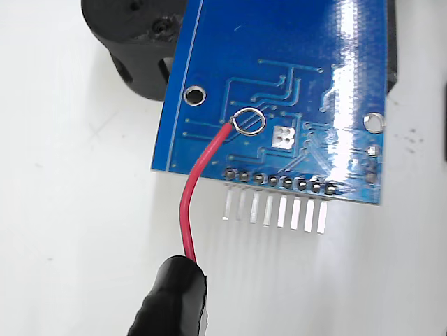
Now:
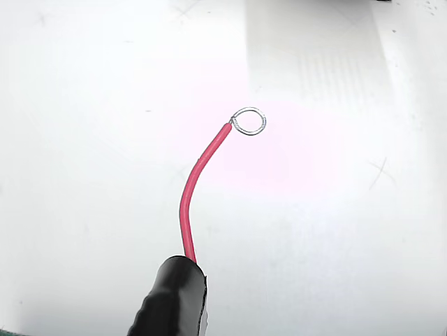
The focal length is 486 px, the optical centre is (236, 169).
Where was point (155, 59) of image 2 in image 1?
[59, 196]
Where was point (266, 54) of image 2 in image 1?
[169, 207]
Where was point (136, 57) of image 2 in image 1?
[43, 191]
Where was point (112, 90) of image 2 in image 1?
[21, 228]
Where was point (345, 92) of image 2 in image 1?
[248, 265]
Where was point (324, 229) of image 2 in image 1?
out of view
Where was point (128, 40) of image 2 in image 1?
[37, 166]
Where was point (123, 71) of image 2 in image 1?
[30, 206]
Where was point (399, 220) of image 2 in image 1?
out of view
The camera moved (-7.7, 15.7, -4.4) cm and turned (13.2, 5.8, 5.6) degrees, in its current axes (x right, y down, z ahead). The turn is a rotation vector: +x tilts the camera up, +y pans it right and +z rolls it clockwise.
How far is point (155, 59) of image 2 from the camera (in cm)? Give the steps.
In image 1: (59, 196)
Lens distortion: too large to triangulate
Estimated depth ≈ 29.1 cm
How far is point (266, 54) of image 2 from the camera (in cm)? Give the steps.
In image 1: (169, 207)
Lens distortion: small
With the camera's turn undone = (169, 207) rotated by (-13.2, -5.8, -5.6) degrees = (123, 335)
Parallax in y = 335 − 54 = 281 px
Pixels from centre = 335 − 169 = 166 px
Depth = (focal length × move down − pixels from centre × move ahead) ÷ parallax = (486 × 15.7 − 166 × (-4.4)) ÷ 281 = (7630.2 − (-730.4)) ÷ 281 = 8360.6 ÷ 281 = 29.8 cm
